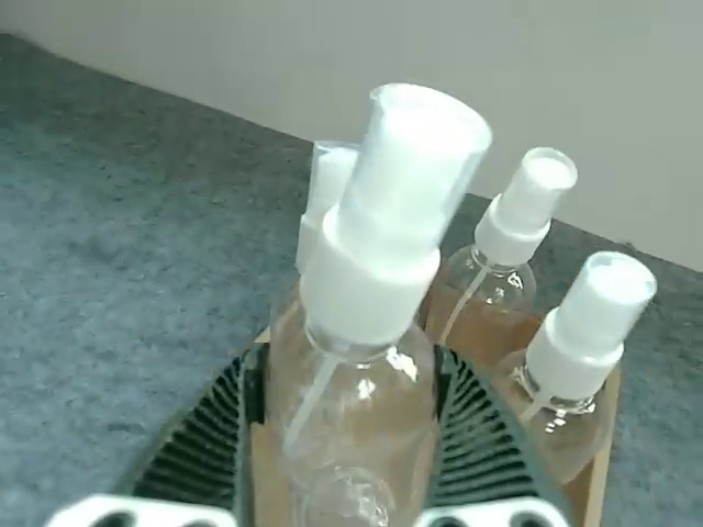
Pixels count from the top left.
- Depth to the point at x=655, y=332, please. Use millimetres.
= 307
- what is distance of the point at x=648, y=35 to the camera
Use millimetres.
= 287
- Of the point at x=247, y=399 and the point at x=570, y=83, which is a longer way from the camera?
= point at x=570, y=83
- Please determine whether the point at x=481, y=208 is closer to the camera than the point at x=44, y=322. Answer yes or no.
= No.
